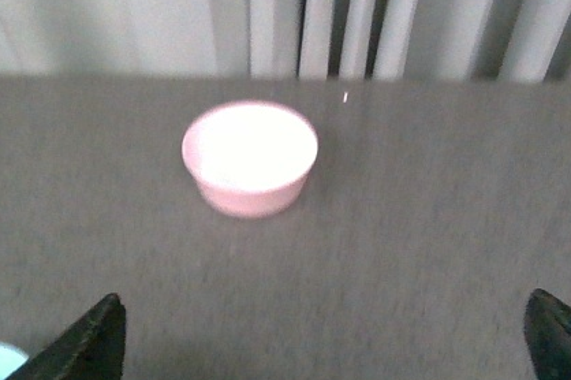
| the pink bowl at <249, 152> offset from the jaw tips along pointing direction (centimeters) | 39.8 |
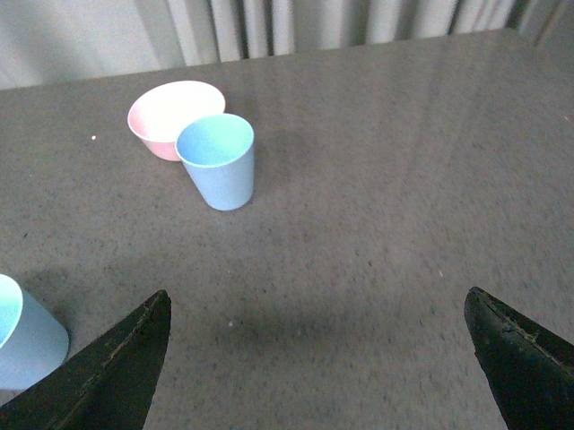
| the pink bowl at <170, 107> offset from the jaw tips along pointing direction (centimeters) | 41.0 |
